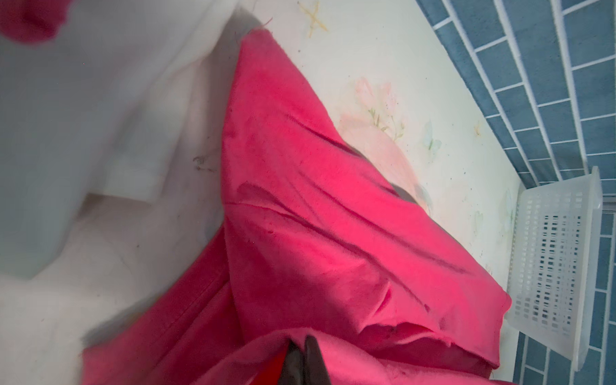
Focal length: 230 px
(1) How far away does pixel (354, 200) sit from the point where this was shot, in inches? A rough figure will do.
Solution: It's 8 inches away.
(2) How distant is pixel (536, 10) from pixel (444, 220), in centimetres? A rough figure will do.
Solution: I get 24 centimetres.
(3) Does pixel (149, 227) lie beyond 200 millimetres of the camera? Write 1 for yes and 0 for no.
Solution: 0
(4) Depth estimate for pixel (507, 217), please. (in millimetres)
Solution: That's 516 millimetres.
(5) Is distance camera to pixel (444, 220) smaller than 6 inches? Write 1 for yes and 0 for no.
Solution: 0
